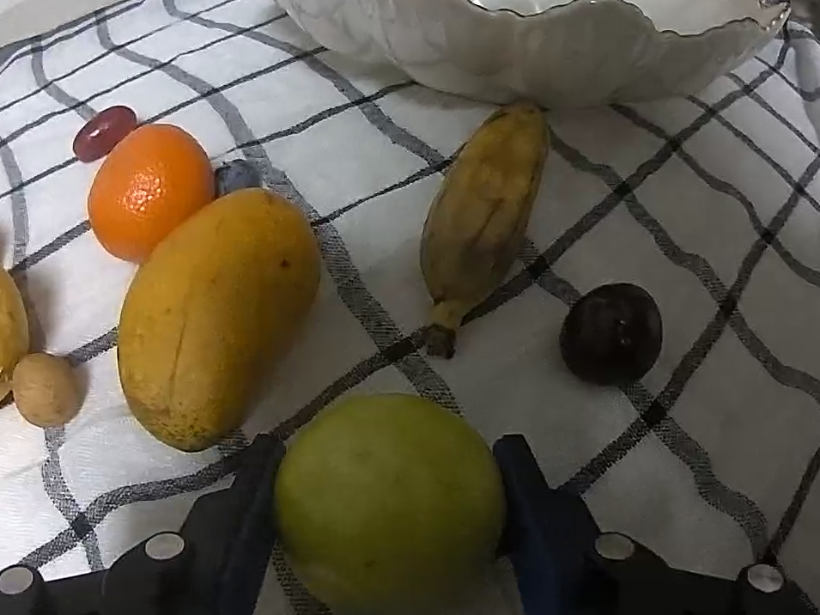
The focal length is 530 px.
Question: The checked cloth at <763, 203> doesn't move. Which way, right or left, does the mango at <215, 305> need to travel in the image to reach it? Format: JSON
Answer: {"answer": "right"}

Question: Given a 0.01 m finger opening, is the small banana narrow enough? Format: JSON
Answer: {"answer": false}

Question: In this wrist-camera shot, is the checked cloth at <763, 203> to the right or the left of the green round fruit at <386, 490>? Format: JSON
Answer: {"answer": "right"}

Question: With respect to the checked cloth at <763, 203>, where is the mango in depth from the camera: farther or closer? Format: JSON
Answer: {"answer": "closer"}

